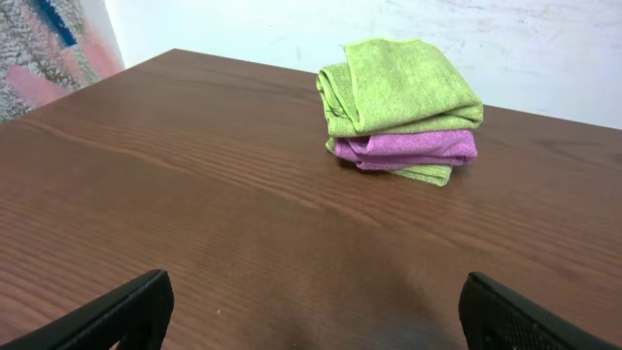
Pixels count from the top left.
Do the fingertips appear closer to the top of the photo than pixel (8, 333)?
Yes.
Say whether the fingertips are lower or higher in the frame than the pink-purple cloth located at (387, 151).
Lower.
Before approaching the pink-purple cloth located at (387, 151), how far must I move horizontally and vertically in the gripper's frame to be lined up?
Right by 0.076 m / down by 0.048 m.
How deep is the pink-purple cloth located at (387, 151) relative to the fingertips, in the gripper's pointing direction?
0.231 m.
